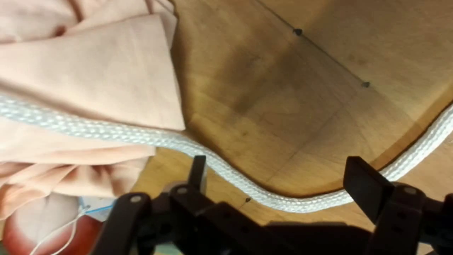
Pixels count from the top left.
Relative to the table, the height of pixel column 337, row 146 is 0.0 inches.
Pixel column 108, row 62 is 1.5 inches above the table.
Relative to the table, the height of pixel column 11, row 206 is 2.1 inches.
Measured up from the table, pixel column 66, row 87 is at 1.8 inches.
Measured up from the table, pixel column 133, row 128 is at 1.5 inches.
